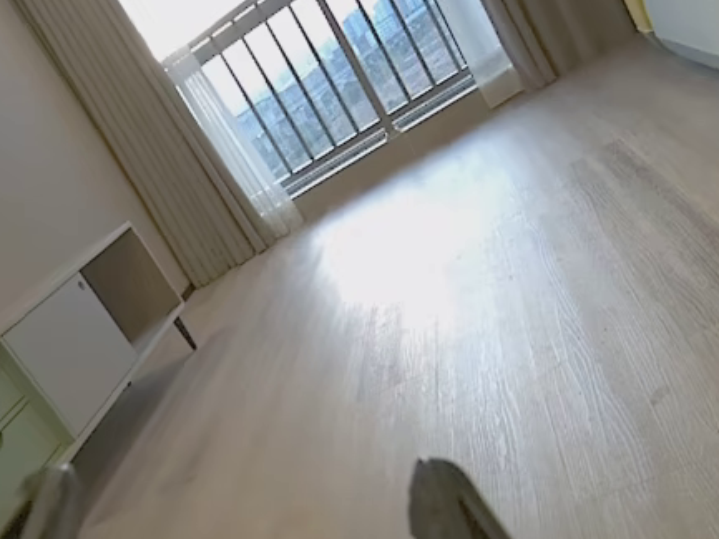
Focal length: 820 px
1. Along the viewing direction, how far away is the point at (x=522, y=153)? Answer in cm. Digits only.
262.1
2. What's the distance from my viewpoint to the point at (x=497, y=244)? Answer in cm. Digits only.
202.8
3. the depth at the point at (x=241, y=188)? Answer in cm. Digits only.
350.4
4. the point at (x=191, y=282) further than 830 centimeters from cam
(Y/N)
N.
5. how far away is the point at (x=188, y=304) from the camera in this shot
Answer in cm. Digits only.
348.1
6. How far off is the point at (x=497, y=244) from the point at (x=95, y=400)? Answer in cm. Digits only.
104.6
